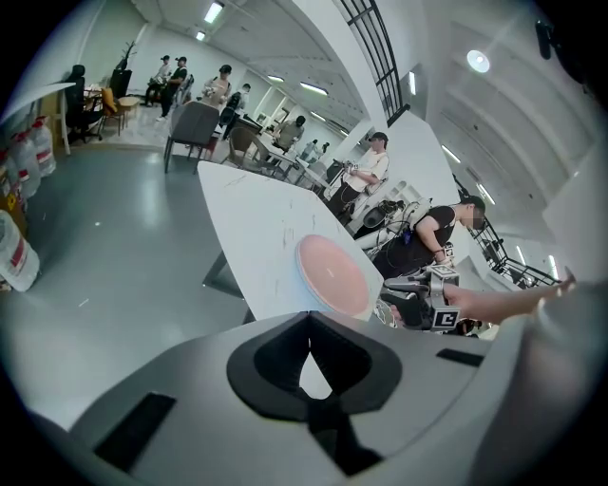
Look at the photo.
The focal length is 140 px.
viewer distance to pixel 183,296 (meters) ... 0.691
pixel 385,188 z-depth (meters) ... 3.416
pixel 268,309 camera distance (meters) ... 0.248
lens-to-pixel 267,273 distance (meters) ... 0.301
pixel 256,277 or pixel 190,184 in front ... pixel 256,277
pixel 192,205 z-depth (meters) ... 1.128
